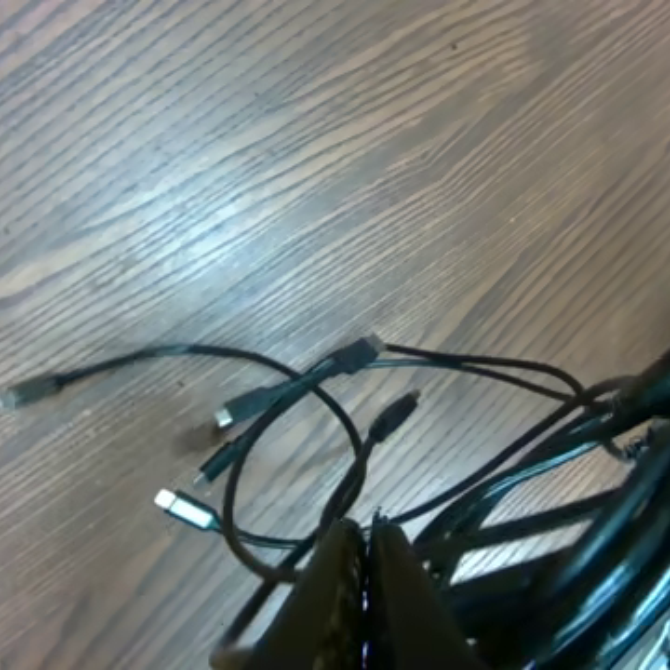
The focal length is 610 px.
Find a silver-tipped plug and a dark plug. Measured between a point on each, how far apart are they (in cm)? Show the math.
Silver-tipped plug: at (179, 507), depth ≈ 34.4 cm
Dark plug: at (21, 395), depth ≈ 32.1 cm
Gap in the image plane ≈ 10.2 cm
Depth gap = 34.4 - 32.1 = 2.3 cm
Distance = sqrt(gap in the image plane^2 + depth gap^2) = sqrt(10.2^2 + 2.3^2) = 10.5 cm
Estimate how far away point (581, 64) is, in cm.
42.1
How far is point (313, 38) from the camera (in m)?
0.367
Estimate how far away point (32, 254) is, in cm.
32.3
